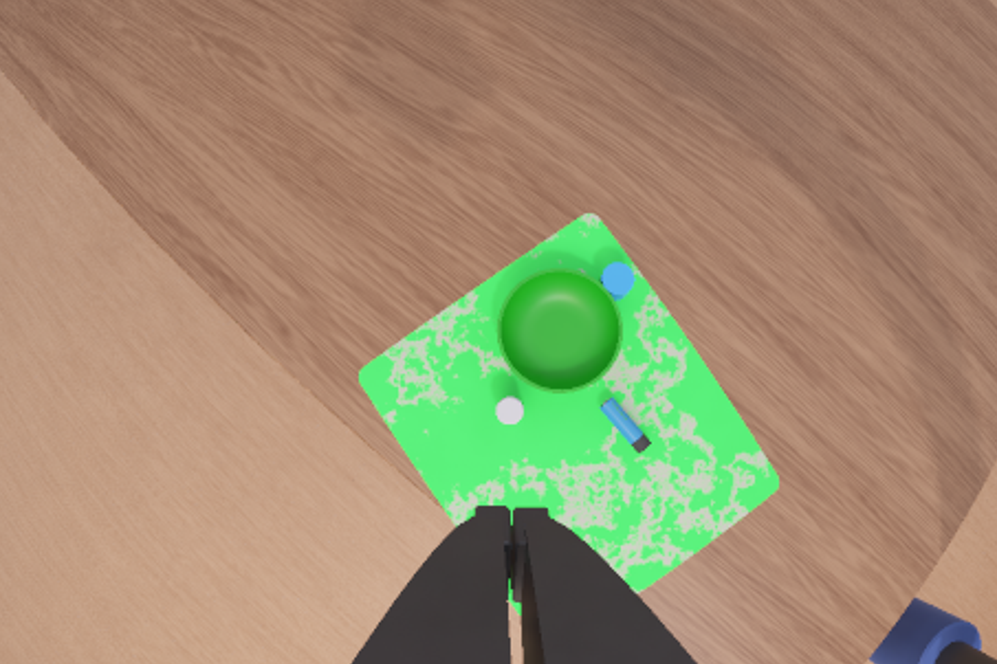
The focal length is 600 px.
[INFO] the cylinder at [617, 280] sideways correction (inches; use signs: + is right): 3.8
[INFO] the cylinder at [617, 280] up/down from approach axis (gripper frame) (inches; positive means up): 1.2
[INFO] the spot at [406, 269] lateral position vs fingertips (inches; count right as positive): -3.0
